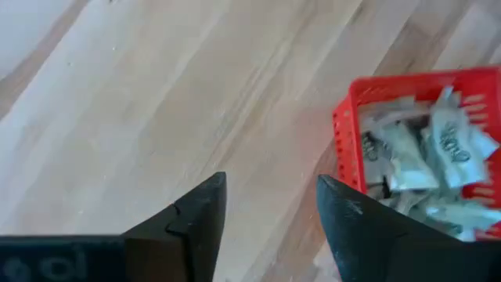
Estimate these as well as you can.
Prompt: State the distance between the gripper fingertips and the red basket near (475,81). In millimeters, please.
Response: I'd put it at 182 mm.

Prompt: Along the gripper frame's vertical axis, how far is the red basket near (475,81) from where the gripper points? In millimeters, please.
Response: Move 35 mm up.

